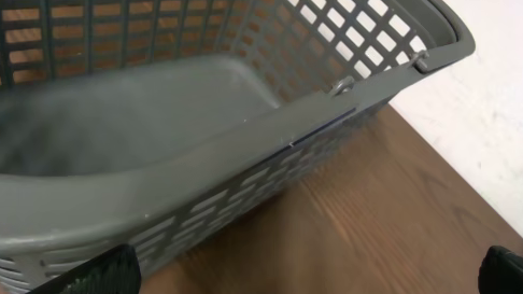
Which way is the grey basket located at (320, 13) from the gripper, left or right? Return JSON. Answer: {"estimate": "right"}
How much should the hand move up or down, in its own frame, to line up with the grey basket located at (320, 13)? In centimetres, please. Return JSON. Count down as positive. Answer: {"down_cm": -2.4}
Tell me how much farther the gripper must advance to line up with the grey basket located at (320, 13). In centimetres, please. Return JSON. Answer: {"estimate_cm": 39.1}
